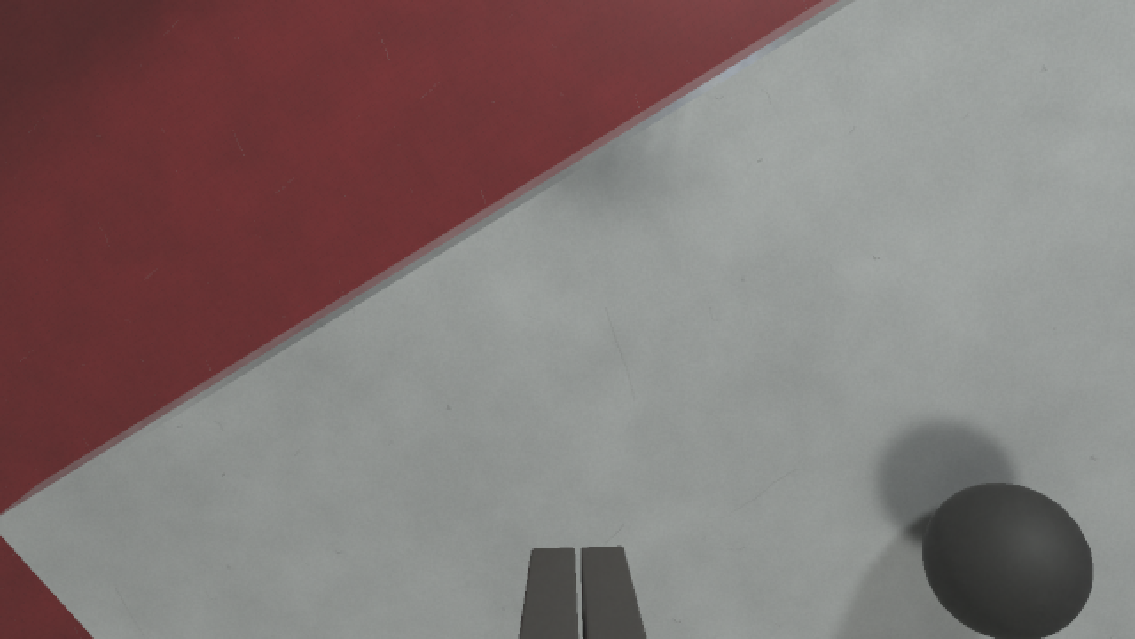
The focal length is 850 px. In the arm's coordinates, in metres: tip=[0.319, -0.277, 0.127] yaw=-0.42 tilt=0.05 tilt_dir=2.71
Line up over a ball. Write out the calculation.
Ball: at (1008, 561)
Where the gripper would land: (589, 268)
Gap right in the image ≈ 0.110 m
Gap up in the image ≈ -0.072 m
Image right, in the arm's axes = (cos(yaw), sin(yaw)) = (cos(-0.42), sin(-0.42)) = (0.913, -0.408)
Image up, in the arm's axes = (-sin(yaw), cos(yaw)) = (0.408, 0.913)
Move = gap right · image right + gap up · image up = 0.110 · (0.913, -0.408) + (-0.072) · (0.408, 0.913) = (0.071, -0.111) m
Target = tip + move = (0.319, -0.277) + (0.071, -0.111) = (0.390, -0.388) m
Distance to move = √(0.071² + (-0.111)²) = 0.132 m
Lined up before moving (within 0.02 m)? 0.132 ≥ 0.02, so no
